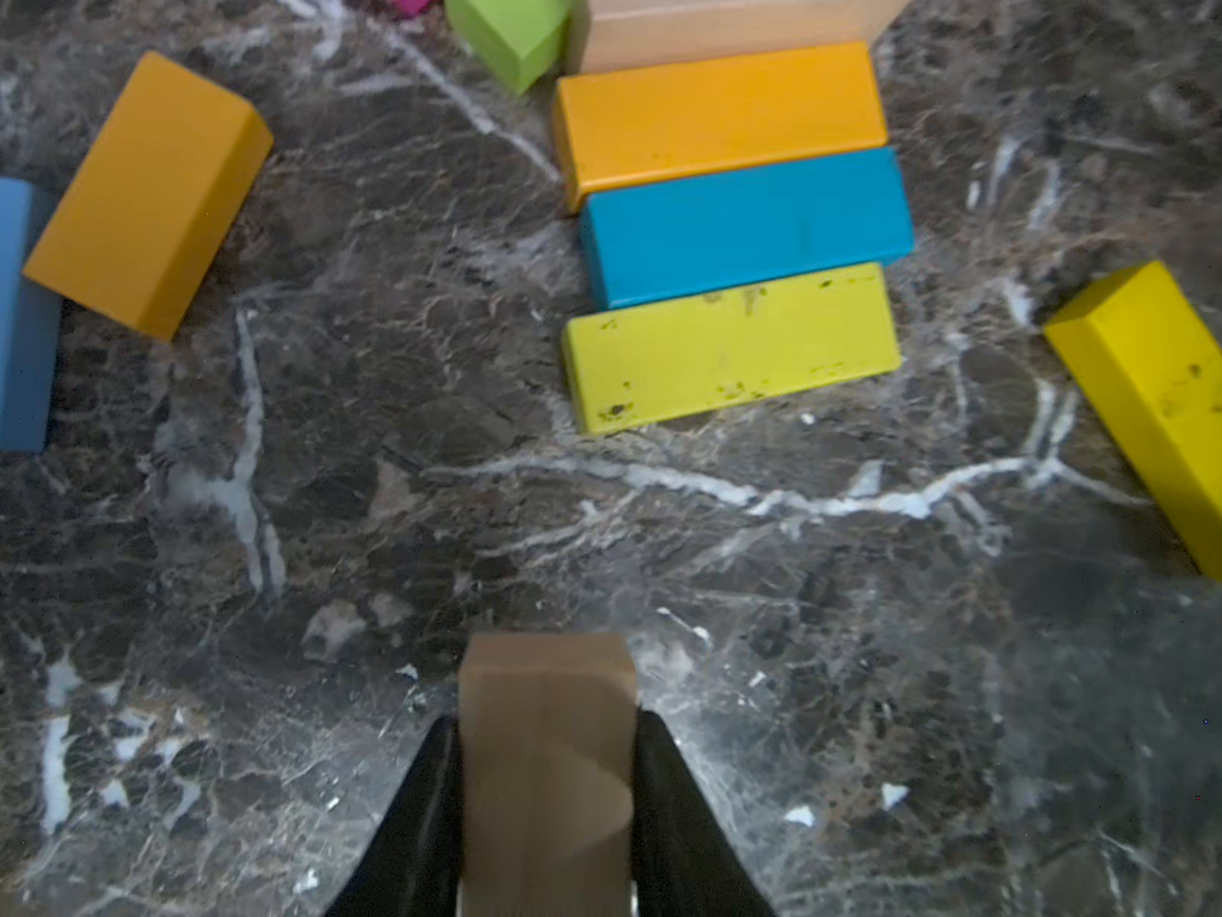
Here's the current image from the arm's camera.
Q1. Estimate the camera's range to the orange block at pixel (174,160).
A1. 12.5 centimeters

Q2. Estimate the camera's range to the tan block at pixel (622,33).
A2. 12.9 centimeters

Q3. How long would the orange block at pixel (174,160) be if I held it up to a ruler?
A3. 5.9 centimeters

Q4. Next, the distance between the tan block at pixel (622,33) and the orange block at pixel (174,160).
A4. 11.4 centimeters

